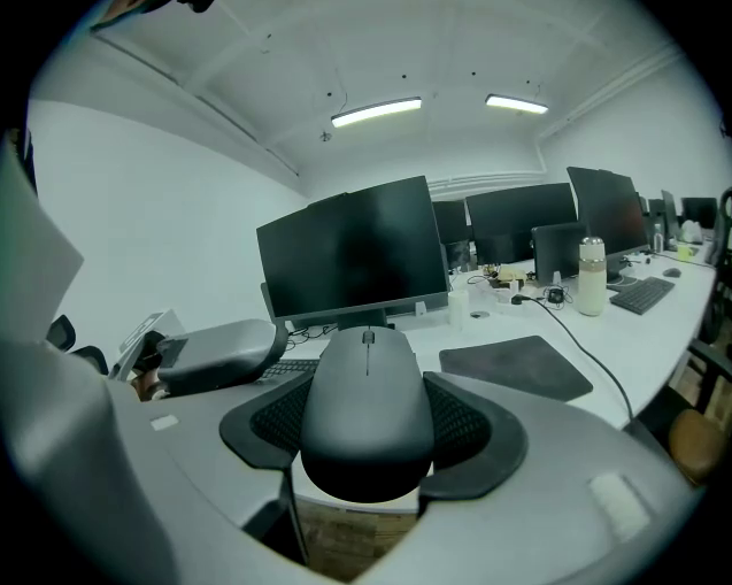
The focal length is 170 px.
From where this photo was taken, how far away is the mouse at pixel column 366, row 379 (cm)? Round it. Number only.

8

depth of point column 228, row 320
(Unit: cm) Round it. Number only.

137

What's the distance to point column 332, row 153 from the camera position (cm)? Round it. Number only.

294

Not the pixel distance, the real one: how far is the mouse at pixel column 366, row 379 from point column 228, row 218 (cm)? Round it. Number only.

223

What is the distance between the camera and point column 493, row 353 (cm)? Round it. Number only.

32

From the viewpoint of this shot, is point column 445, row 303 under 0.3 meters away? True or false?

False.

